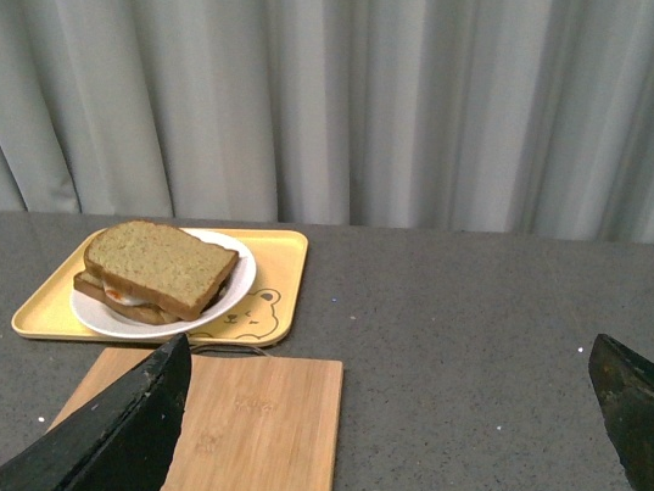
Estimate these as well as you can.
Question: If I'm looking through this camera, how far away is pixel column 298, row 329? A rough figure will do. Tell me briefly.
Answer: 53 cm or so.

Question: In this image, is pixel column 223, row 370 over 60 cm away from the camera? Yes or no?
Answer: no

Question: Kindly provide the distance between pixel column 301, row 14 and pixel column 611, row 167. A rough figure will do. Tell me briefly.
Answer: Roughly 46 cm in a straight line.

